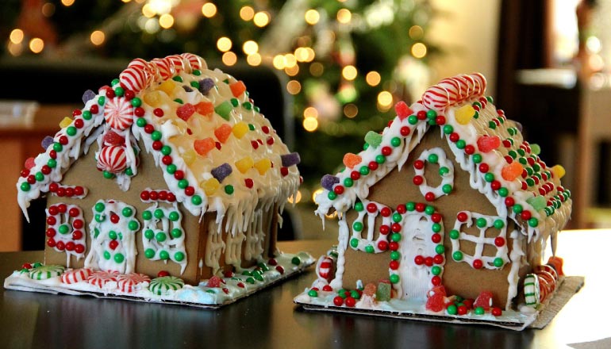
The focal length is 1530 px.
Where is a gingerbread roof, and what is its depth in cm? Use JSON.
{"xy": [176, 139], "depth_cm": 114.6}
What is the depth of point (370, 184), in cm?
112.1
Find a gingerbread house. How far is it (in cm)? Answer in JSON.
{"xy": [163, 189], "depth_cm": 115.0}
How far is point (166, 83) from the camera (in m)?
1.183
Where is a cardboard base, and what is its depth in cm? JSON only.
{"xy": [173, 297], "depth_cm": 112.4}
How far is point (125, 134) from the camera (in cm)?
114.5
